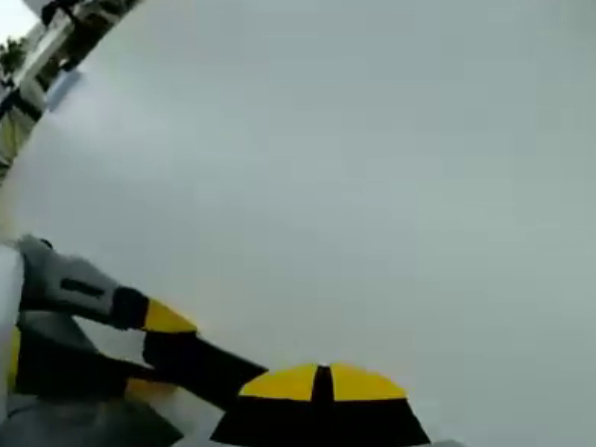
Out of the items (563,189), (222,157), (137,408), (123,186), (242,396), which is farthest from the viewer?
(123,186)

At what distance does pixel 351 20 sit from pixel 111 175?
1.054 ft

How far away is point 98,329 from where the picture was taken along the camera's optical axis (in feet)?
0.800

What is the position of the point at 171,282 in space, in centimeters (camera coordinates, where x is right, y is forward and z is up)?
(-10.0, 23.7, -4.6)

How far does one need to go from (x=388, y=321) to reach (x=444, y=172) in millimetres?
103

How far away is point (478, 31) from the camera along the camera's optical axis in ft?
0.776

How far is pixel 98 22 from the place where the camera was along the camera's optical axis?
60.20 inches

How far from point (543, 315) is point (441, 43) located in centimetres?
24.6

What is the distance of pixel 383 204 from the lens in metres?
0.203

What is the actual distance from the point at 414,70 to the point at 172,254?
0.253 meters

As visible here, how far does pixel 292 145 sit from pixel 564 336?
0.769ft

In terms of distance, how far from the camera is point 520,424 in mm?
121

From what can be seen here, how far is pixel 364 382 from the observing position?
0.090m

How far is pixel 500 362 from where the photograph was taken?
140 mm

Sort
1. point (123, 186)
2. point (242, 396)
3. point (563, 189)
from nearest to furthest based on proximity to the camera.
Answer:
point (242, 396) → point (563, 189) → point (123, 186)

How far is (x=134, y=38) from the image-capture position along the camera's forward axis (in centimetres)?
51.8

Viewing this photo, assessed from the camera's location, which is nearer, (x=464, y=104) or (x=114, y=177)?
(x=464, y=104)

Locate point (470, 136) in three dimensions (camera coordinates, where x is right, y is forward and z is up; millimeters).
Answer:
(122, 199, 62)

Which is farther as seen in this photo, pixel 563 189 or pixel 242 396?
pixel 563 189

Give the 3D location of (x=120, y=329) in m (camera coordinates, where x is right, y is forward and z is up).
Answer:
(-0.103, 0.160, -0.062)

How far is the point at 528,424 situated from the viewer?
0.119 metres

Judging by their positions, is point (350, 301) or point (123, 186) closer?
point (350, 301)
